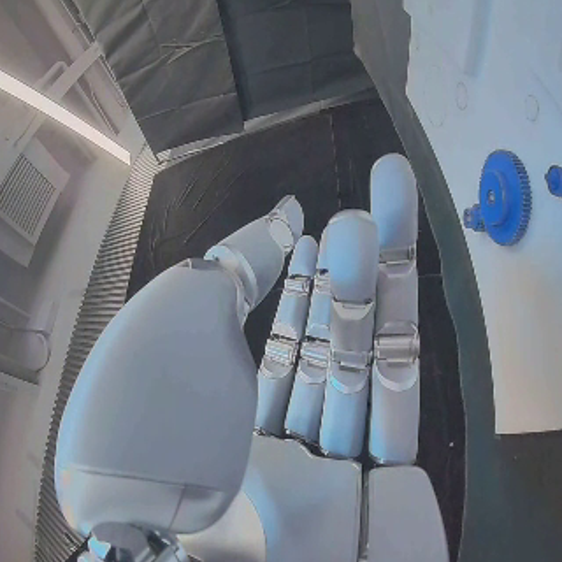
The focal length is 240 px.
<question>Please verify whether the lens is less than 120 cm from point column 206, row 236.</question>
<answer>yes</answer>
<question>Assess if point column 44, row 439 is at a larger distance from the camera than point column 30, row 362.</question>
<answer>no</answer>
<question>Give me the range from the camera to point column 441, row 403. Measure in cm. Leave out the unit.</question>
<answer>57.5</answer>
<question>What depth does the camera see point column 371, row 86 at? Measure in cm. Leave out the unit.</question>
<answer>103.2</answer>
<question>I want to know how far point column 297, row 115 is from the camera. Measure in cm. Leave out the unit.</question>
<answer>115.1</answer>
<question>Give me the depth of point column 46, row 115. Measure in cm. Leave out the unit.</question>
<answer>82.2</answer>
